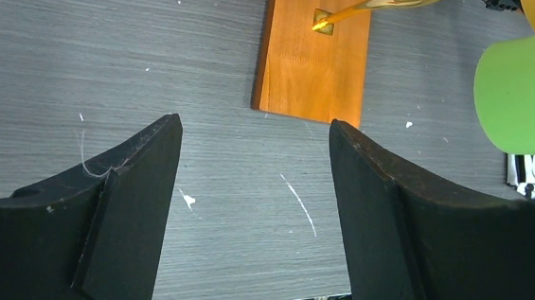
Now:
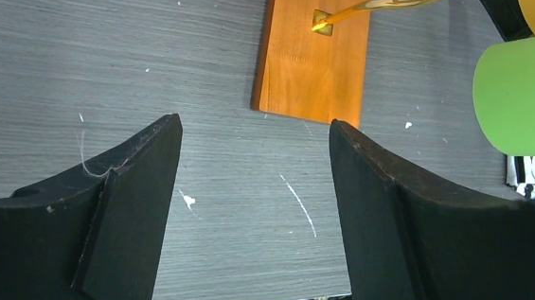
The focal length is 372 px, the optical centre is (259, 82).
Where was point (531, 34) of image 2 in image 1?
[533, 33]
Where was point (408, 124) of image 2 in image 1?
[409, 123]
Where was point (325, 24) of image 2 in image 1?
[325, 23]
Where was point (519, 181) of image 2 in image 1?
[519, 180]
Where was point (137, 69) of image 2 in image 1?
[138, 68]
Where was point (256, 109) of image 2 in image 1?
[256, 108]
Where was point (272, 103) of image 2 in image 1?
[272, 103]
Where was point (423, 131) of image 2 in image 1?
[424, 130]
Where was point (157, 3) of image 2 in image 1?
[157, 2]
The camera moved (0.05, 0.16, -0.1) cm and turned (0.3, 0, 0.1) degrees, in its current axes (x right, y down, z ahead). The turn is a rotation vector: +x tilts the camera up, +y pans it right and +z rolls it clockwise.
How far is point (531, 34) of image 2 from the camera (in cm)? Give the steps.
Same point in image 1: (533, 33)
Lens distortion: small
With the camera's turn undone = (533, 33) rotated by (-0.3, 0, -0.1) degrees = (533, 35)
Shift in x = 533 − 531 = 2 px, too small to triangulate
Estimated depth ≈ 40.7 cm
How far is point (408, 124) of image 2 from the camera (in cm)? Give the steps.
Same point in image 1: (409, 123)
Lens distortion: small
With the camera's turn undone = (409, 123) rotated by (-0.3, 0, -0.1) degrees = (409, 125)
Shift in x = 409 − 408 = 1 px, too small to triangulate
Estimated depth ≈ 45.7 cm
